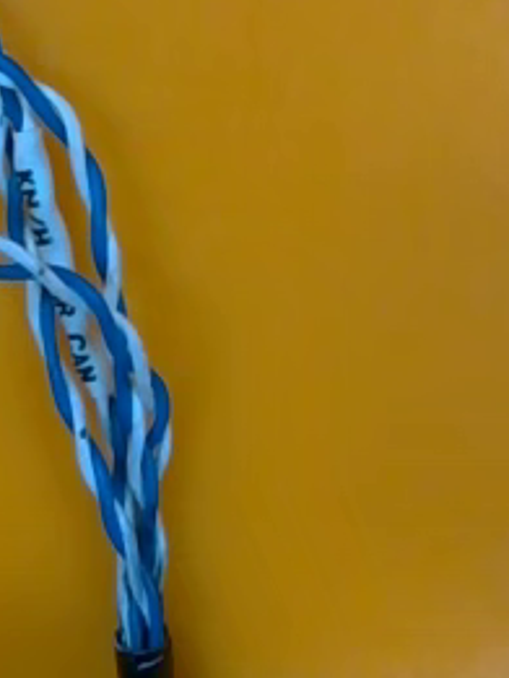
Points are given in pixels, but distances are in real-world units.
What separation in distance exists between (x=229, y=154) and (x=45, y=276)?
19 millimetres

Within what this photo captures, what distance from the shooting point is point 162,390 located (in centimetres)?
9.0

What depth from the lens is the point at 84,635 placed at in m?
0.098

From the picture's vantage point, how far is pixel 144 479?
92 millimetres

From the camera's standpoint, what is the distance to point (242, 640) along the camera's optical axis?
0.098 m

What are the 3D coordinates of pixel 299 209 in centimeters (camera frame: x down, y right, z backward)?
(-1.1, 0.4, -8.7)

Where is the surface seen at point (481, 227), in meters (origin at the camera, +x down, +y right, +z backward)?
(-0.009, 0.019, -0.088)

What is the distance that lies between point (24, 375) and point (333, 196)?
3.1 centimetres

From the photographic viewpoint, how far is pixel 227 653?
9.8 cm

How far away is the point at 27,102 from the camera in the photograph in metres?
0.083

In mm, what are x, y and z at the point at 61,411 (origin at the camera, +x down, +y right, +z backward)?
(6, -17, -90)

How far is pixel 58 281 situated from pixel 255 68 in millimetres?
24

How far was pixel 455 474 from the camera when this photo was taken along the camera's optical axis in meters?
0.094

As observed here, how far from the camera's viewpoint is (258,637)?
9.8cm

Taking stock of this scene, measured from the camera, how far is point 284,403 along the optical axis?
92 mm

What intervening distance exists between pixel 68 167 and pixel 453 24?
33 mm

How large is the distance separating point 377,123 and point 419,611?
45 millimetres
